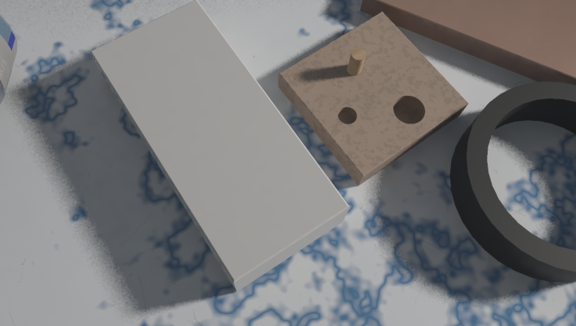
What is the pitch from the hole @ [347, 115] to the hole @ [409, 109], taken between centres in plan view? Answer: 3.2 centimetres
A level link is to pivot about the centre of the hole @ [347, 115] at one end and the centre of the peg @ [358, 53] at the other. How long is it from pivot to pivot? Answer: 2.7 centimetres
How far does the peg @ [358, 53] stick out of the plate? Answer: 1.5 centimetres
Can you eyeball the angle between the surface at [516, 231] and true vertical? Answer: 90 deg
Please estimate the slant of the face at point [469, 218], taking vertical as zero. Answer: 0 deg
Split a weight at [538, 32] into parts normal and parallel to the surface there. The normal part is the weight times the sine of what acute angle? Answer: 90 deg
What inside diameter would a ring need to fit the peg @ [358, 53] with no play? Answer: 0.7 centimetres
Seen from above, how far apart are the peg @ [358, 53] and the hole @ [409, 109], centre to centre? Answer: 3.5 centimetres
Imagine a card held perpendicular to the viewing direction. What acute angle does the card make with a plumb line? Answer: 68 deg
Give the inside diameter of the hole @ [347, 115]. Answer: 1.0 centimetres
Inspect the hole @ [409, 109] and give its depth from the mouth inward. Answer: 1.1 centimetres
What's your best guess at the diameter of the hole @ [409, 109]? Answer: 1.6 centimetres
